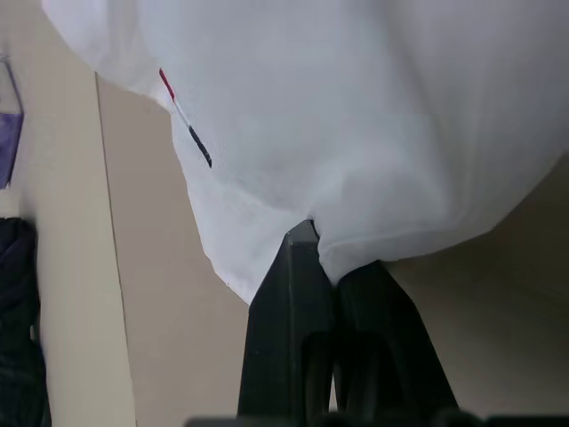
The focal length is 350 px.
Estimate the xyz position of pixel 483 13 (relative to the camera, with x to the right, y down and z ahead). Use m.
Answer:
(0.048, -0.048, 0.083)

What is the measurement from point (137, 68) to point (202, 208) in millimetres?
64

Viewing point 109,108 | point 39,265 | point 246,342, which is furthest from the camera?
point 39,265

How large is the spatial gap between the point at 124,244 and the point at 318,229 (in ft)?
0.556

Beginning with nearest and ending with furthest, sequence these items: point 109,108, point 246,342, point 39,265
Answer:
point 246,342, point 109,108, point 39,265

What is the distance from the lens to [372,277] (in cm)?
6.4

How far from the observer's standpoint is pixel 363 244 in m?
0.067

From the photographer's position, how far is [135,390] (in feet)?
0.684

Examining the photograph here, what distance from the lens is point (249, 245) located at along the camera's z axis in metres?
0.113

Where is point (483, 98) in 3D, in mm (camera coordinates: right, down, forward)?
(48, -28, 84)

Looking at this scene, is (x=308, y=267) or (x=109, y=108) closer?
(x=308, y=267)

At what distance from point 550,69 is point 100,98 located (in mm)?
225

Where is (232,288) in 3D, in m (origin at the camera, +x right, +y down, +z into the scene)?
(-0.018, 0.027, 0.129)

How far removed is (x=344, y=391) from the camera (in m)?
0.067

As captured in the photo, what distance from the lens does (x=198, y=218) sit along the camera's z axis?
0.465 feet

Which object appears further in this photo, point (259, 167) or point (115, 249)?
point (115, 249)

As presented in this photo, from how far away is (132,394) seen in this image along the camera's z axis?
0.212m

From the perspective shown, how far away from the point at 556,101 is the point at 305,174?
0.061m

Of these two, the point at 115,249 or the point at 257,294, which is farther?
the point at 115,249

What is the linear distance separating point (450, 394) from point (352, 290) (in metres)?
0.024

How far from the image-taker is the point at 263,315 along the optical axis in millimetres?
63

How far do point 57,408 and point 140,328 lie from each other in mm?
189

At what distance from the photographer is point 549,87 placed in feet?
0.264
